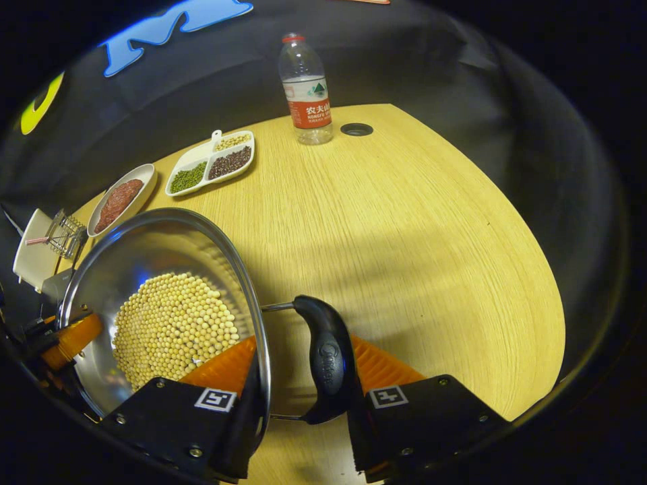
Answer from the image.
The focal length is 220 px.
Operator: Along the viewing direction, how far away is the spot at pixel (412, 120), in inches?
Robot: 13.2 inches
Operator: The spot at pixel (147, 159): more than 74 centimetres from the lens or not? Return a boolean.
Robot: False
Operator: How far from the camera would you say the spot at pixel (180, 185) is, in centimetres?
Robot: 27.7 centimetres
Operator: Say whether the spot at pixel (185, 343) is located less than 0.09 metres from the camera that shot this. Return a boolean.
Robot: False
